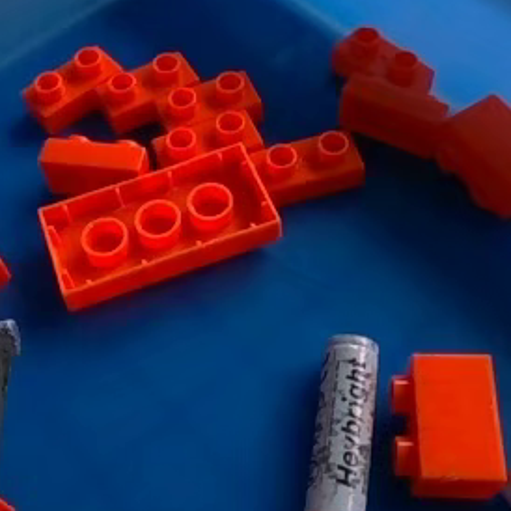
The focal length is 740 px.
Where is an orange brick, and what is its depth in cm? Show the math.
Pixel: (450, 455)
Endpoints: (446, 356), (451, 497)
Apparent size = sqrt((451 - 446)**2 + (497 - 356)**2) = 141 px
Physical size ~ 3.1 cm
Distance from the camera = focal length * physical size / apparent size = 740 * 3.1 / 141 = 16.3 cm
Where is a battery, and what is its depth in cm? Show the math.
Pixel: (338, 472)
Endpoints: (316, 431), (371, 437)
Apparent size = sqrt((371 - 316)**2 + (437 - 431)**2) = 55 px
Physical size ~ 1.2 cm
Distance from the camera = focal length * physical size / apparent size = 740 * 1.2 / 55 = 16.1 cm
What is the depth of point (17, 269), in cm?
20.7
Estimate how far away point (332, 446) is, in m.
0.161
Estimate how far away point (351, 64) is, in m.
0.218
